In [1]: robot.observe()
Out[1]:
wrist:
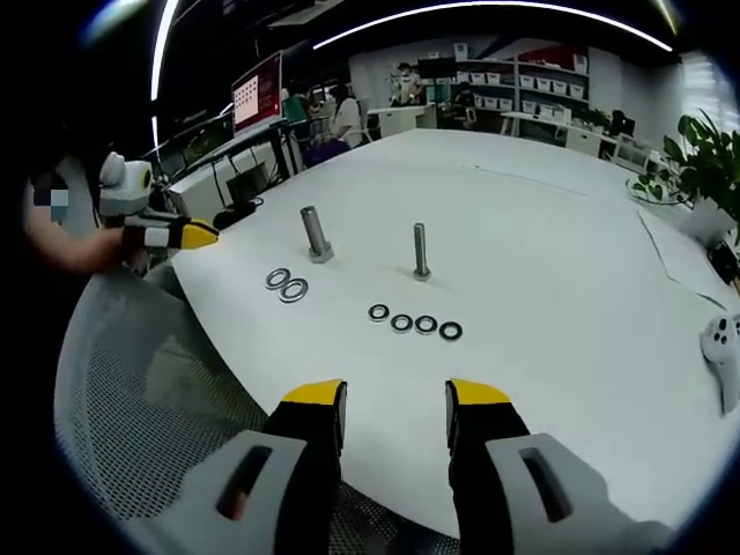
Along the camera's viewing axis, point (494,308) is 204 millimeters out.
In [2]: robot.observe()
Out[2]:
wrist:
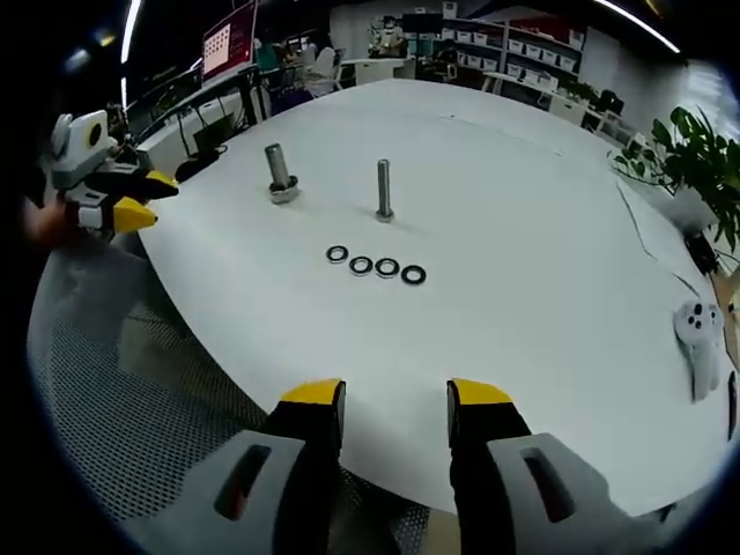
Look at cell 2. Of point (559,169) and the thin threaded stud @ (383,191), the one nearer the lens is the thin threaded stud @ (383,191).
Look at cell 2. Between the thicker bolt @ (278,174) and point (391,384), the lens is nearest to point (391,384).
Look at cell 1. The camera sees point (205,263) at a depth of 354 millimeters.
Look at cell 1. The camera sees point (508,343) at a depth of 175 millimeters.
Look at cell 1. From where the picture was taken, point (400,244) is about 298 millimeters away.
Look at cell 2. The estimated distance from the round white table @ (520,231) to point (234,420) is 297 millimeters.
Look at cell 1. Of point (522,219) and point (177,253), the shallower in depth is point (522,219).
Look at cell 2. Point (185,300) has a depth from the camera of 180 millimeters.
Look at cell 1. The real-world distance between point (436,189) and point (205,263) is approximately 443 millimeters.
